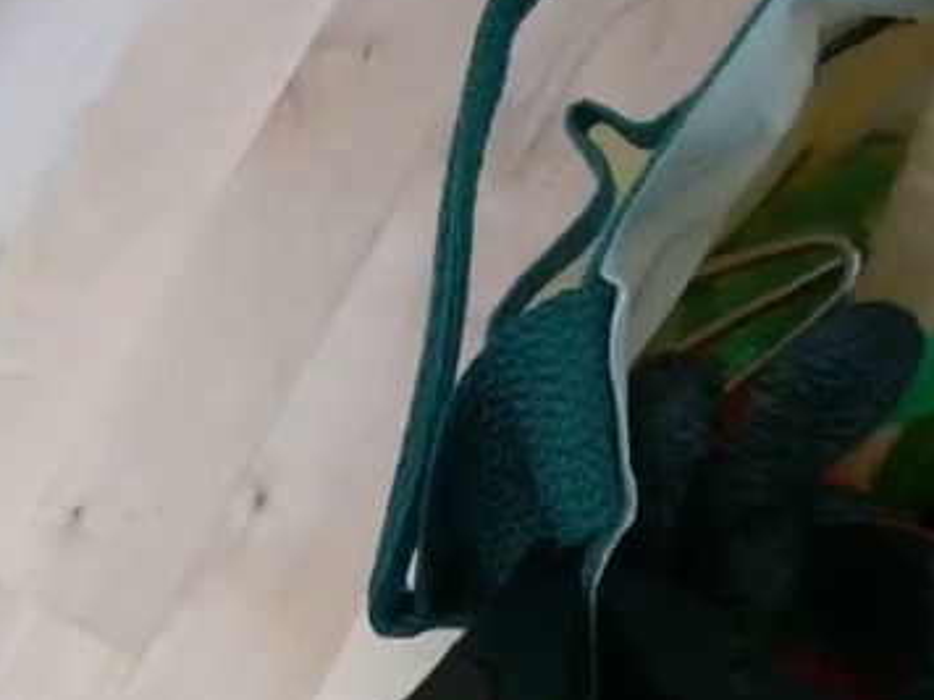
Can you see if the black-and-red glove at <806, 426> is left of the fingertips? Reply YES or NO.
NO.
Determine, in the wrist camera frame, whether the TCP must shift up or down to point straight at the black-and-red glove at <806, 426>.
up
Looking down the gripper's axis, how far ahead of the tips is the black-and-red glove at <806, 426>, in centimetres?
0.7
